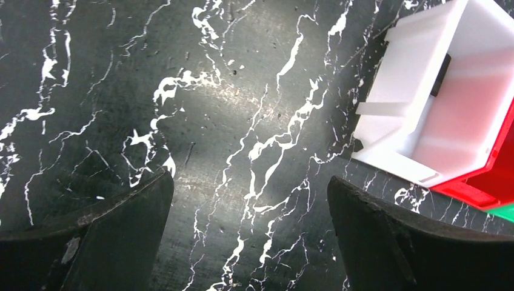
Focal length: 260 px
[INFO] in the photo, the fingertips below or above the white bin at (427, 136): Below.
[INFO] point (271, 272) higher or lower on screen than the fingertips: Lower.
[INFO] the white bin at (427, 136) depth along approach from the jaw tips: 141 millimetres.
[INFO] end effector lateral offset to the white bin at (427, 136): Right by 225 millimetres.
